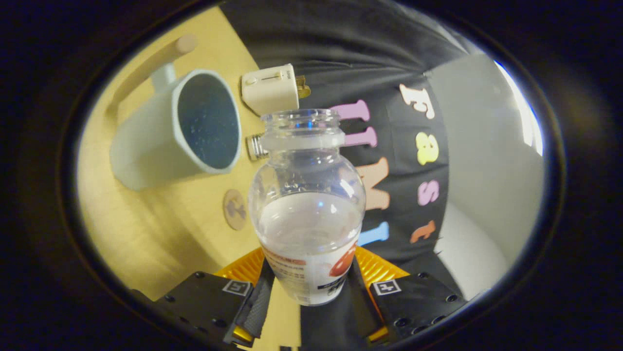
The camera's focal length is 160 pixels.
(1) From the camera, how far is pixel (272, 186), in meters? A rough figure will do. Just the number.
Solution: 0.08
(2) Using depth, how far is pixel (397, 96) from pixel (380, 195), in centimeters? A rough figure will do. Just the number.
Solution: 81
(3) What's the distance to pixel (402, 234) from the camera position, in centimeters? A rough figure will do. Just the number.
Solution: 100
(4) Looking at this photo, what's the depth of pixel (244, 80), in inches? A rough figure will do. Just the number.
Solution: 12
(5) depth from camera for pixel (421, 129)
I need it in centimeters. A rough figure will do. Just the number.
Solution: 94
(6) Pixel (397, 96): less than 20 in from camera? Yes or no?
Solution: No.
